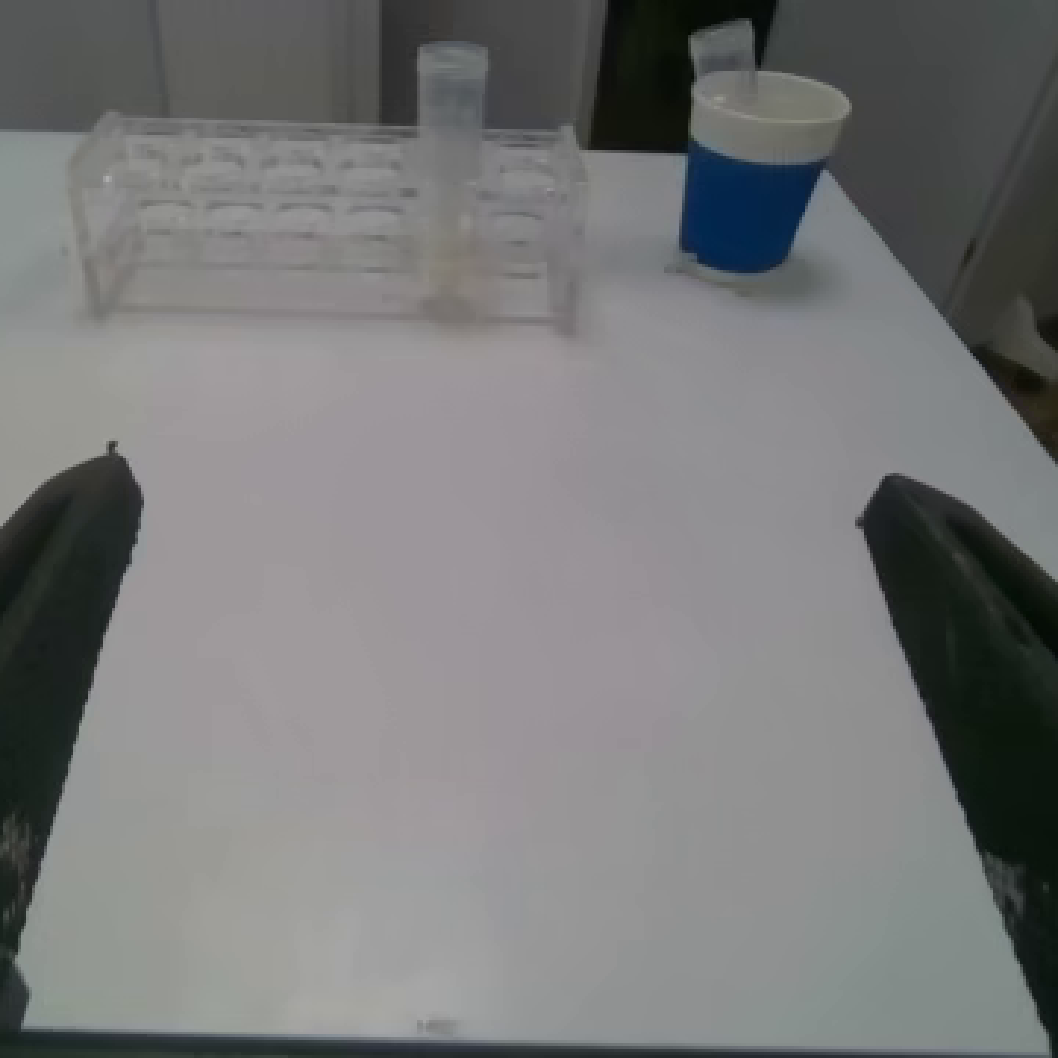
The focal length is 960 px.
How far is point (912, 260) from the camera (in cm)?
157.9
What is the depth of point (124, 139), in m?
0.475
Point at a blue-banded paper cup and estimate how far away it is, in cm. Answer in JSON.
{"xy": [765, 136], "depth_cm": 45.5}
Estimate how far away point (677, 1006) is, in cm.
23.8
